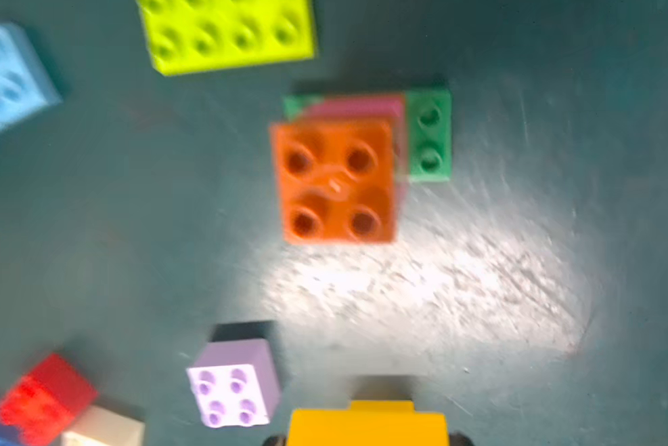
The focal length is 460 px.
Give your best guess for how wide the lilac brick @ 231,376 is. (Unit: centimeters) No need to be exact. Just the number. 4
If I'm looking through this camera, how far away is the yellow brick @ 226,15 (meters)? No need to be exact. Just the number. 0.17
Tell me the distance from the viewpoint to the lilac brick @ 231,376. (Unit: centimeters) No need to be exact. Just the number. 21
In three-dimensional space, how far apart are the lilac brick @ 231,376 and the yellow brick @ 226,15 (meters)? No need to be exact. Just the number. 0.14
